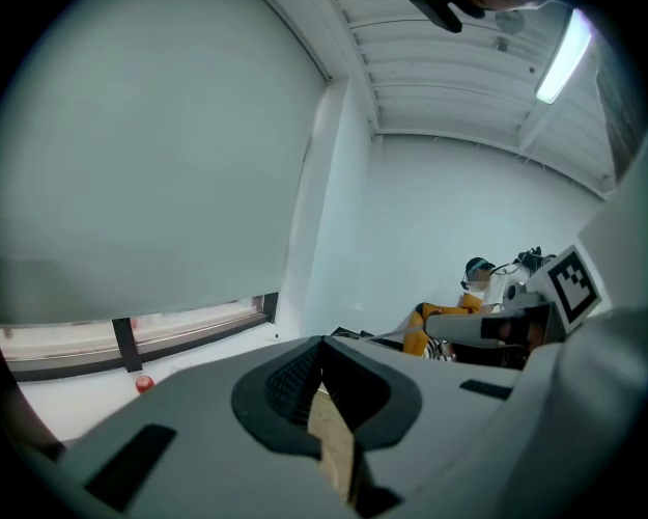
- Say the depth of the point at (396, 306).
- 1.66 meters.
- For the point at (209, 355) and the point at (377, 247), whose distance to the camera is larger?
- The point at (377, 247).
- Is the point at (223, 290) or is the point at (404, 220) the farther one from the camera?
- The point at (404, 220).
